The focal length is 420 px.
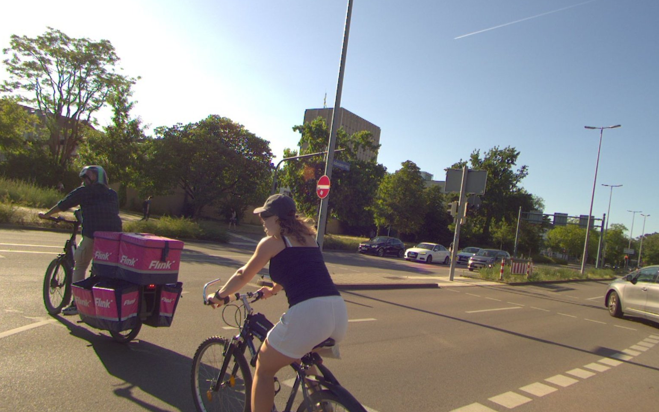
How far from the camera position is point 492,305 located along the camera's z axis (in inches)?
447

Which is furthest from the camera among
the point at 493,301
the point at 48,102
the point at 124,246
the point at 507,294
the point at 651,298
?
the point at 48,102

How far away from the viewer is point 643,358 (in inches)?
277

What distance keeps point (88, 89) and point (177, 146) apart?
866 inches

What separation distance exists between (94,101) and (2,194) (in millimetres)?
20862

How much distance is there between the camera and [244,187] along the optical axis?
94.4ft

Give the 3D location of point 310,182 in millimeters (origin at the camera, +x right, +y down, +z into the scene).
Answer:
(-1901, -2306, 43687)

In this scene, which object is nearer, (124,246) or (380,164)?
(124,246)

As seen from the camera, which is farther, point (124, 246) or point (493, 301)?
point (493, 301)

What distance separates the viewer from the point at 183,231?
2257cm

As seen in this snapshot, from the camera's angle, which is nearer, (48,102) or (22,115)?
(22,115)

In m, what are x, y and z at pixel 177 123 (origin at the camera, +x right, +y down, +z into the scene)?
(-10.67, -5.57, 30.44)

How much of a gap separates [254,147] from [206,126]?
14.3 feet

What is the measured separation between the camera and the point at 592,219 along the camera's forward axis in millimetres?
56312

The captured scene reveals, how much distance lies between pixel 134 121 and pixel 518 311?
18211 mm

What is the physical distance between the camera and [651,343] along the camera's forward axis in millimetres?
8498

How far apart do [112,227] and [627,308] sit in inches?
499

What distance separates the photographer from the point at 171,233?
72.5 ft

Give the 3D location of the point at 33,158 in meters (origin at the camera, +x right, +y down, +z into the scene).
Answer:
(-30.99, -4.68, 45.83)

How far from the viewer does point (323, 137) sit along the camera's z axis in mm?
41803

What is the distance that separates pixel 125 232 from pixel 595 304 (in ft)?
51.6

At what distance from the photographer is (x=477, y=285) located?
54.3 ft

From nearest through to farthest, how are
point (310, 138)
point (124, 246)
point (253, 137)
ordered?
point (124, 246), point (253, 137), point (310, 138)
